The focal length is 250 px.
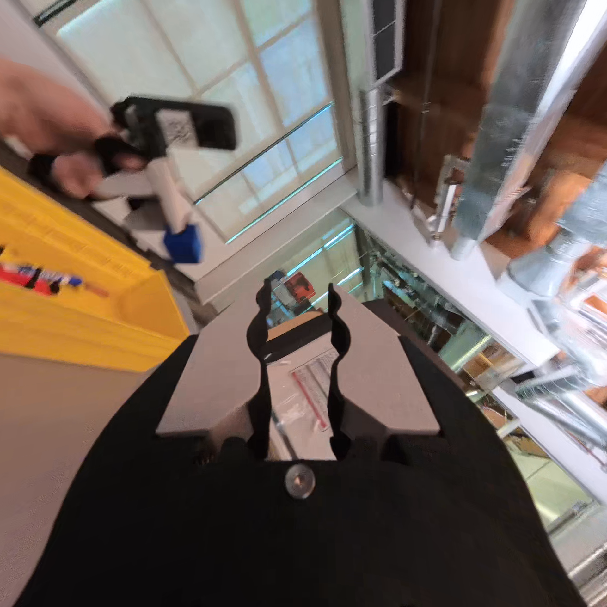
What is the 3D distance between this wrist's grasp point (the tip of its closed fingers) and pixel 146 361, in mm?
403

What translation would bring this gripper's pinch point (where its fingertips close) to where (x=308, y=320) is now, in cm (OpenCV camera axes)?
(1.3, 5.2, 43.6)

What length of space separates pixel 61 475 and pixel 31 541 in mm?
56

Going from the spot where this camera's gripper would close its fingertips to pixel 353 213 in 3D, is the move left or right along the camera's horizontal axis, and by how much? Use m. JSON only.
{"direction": "right", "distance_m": 0.705}

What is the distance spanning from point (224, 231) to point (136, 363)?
3322 mm

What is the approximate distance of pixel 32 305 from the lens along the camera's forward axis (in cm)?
25.5

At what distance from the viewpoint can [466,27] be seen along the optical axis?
2.035 m

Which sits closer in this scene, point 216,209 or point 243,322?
point 243,322

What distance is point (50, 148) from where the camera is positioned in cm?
22.5

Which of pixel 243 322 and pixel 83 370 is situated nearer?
pixel 243 322

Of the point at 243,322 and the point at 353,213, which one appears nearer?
the point at 243,322

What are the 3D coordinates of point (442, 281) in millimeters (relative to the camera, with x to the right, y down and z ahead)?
(1546, -248, 2834)

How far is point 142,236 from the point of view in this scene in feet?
9.342

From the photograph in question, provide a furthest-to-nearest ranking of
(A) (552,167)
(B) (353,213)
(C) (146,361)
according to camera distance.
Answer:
(B) (353,213)
(A) (552,167)
(C) (146,361)

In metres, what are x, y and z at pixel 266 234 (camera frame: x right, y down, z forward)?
(-0.538, -1.004, 3.718)

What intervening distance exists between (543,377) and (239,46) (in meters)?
4.203

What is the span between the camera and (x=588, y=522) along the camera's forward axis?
2691mm

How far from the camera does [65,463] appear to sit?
27.2 centimetres

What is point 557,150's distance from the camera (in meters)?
1.804

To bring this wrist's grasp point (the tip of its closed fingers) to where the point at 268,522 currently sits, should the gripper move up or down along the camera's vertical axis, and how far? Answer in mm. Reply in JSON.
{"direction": "down", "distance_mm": 52}

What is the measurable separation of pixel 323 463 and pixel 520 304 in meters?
3.246

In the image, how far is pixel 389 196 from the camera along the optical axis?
3.549 m

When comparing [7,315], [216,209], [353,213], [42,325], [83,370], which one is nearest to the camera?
[7,315]

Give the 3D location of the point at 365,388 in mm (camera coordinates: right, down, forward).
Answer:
(18, 24, 73)

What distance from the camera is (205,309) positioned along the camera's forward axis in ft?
11.309

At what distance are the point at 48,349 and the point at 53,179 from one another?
0.693 feet

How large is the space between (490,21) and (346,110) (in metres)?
1.544
